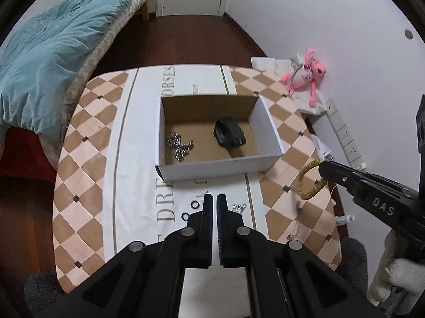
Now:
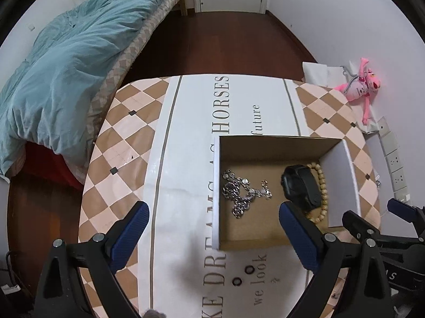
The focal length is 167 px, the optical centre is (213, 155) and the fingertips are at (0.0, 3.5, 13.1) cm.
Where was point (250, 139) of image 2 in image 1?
[185, 98]
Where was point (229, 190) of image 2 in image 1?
[172, 140]
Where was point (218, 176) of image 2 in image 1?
[159, 123]
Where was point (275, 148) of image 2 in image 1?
[205, 106]
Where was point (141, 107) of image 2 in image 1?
[107, 92]
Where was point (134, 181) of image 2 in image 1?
[101, 144]
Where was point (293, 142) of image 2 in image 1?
[220, 101]
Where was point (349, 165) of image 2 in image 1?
[267, 114]
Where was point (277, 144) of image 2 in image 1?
[207, 102]
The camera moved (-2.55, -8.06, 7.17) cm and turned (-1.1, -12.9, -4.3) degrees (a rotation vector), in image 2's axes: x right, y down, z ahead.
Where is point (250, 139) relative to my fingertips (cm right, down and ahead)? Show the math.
In image 1: (185, 98)
Lens distortion: too large to triangulate
Depth by eye ≈ 18.6 cm
Right of the camera ≈ 4.3 cm
Down from the camera ≈ -1.8 cm
From the fingertips = (right, down, depth) - fingertips = (4.3, -1.8, 18.6) - (0.0, 3.5, 13.1) = (4.3, -5.3, 5.5) cm
Would the fingertips close on that exact spot? no
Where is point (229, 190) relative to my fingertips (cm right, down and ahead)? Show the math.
In image 1: (172, 140)
Lens distortion: small
Corrected for the turn = (172, 140) rotated by (1.1, 12.9, 4.3) degrees = (212, 136)
Disparity in y = 136 - 190 = -54 px
Pixels from centre = 136 - 155 = -19 px
Depth = (focal length × move down - pixels from centre × move ahead) / disparity = (167 × (-8.06) - (-19) × 7.17) / (-54) = (-1346.02 - (-136.23)) / (-54) = -1209.79 / (-54) = 22.4 cm
Right of the camera ≈ 2.3 cm
Down from the camera ≈ 4.8 cm
From the fingertips = (right, down, depth) - fingertips = (2.3, 4.8, 22.4) - (0.0, 3.5, 13.1) = (2.3, 1.3, 9.3) cm
Would the fingertips close on that exact spot? no
